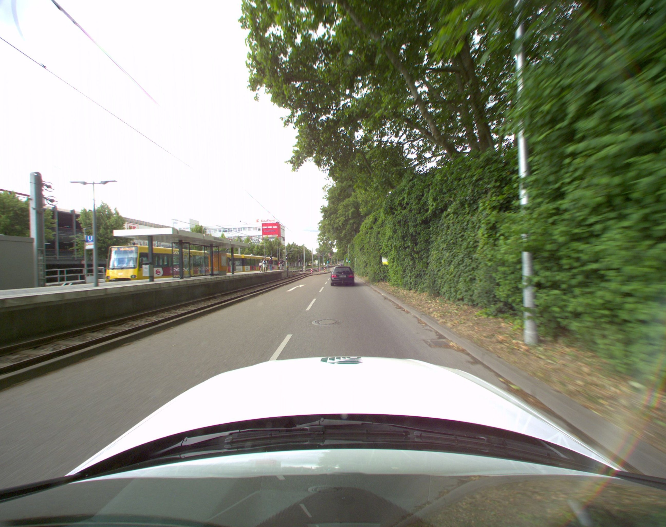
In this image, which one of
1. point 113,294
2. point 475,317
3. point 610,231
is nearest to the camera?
point 610,231

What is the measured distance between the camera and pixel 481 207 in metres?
6.04

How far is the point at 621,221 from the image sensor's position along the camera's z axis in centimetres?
250

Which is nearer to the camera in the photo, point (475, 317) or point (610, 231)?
point (610, 231)

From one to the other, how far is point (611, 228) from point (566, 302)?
3.64ft

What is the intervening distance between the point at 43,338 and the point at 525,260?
1085 centimetres

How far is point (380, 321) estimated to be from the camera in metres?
6.77

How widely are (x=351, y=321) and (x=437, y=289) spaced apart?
3.68 m

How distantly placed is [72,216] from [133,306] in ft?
151

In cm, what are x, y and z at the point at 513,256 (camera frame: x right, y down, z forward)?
(296, -9, 420)

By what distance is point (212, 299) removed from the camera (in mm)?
13137

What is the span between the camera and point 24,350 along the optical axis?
5356 mm

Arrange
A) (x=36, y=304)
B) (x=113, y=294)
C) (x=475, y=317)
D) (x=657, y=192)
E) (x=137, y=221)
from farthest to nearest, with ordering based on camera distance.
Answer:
(x=137, y=221), (x=113, y=294), (x=36, y=304), (x=475, y=317), (x=657, y=192)

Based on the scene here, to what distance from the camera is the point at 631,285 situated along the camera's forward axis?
2.41m

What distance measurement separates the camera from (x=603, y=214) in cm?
274

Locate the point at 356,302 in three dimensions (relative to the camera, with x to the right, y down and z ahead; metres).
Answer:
(0.74, 1.62, 9.97)

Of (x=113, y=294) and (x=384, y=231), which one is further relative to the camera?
(x=384, y=231)

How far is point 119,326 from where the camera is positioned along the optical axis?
24.7 feet

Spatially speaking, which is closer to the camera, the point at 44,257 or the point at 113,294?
the point at 113,294

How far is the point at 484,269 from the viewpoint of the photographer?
535 cm

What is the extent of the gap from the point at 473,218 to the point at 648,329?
440 centimetres

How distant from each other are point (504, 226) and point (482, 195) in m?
3.15

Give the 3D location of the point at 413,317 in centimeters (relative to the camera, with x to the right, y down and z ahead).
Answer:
(216, 156, 710)
